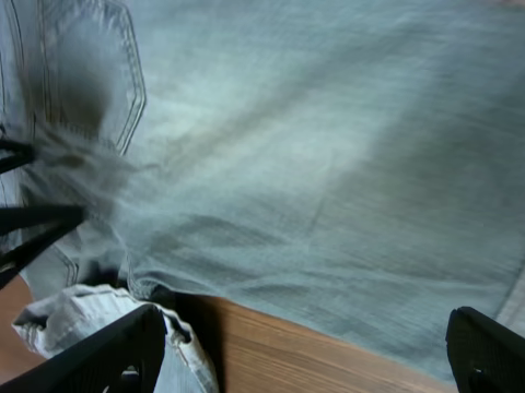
Give the straight-line distance between the denim at (x=360, y=165) and the tool tip.
Approximately 133 millimetres.

